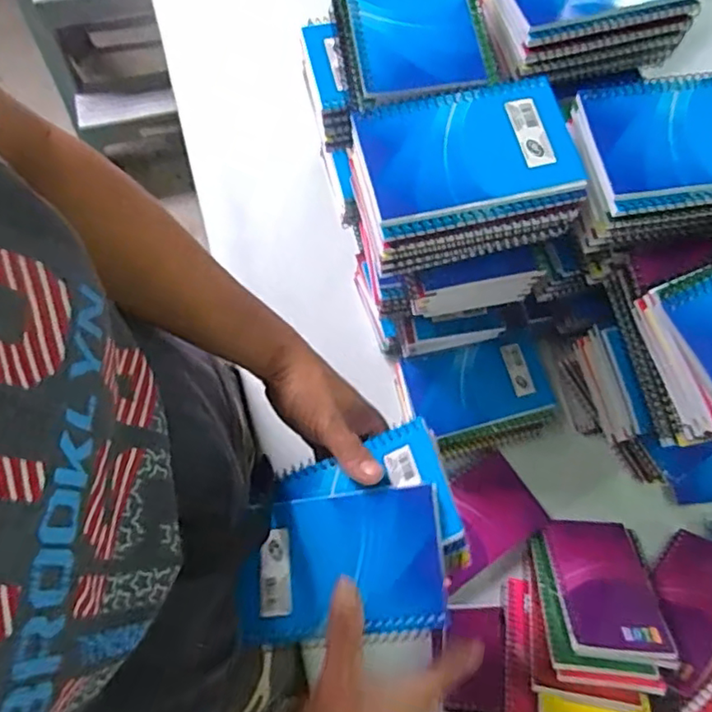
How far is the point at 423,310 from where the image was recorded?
1.423ft

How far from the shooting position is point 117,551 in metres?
0.284

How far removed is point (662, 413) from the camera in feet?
1.298

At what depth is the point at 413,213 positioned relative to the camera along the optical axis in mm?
344

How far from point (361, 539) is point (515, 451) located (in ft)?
0.823

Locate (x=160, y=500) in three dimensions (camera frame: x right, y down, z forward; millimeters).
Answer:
(-94, 70, 309)

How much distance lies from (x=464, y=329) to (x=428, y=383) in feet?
0.235

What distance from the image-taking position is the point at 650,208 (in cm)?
34.7

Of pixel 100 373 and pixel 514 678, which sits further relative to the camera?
pixel 514 678

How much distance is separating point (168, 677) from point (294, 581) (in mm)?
82

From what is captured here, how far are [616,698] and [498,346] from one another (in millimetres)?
298

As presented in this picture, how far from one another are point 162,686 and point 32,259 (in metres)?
0.246

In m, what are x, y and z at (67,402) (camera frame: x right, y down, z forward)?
(-0.108, 0.017, 0.241)

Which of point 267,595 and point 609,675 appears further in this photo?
point 609,675

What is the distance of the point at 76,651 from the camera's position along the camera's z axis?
0.240 m

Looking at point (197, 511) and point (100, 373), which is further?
point (197, 511)

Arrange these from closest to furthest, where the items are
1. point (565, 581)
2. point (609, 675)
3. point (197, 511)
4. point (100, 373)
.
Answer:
point (100, 373) < point (197, 511) < point (609, 675) < point (565, 581)

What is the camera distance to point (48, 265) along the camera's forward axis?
0.800 feet

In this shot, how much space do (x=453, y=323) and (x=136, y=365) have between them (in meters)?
0.275

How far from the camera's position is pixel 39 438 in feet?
0.743

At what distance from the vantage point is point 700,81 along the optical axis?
36.4 cm

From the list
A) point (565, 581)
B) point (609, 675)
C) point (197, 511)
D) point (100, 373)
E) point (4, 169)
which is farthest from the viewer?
point (565, 581)

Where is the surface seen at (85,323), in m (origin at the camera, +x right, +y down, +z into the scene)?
(-0.109, -0.014, 0.255)
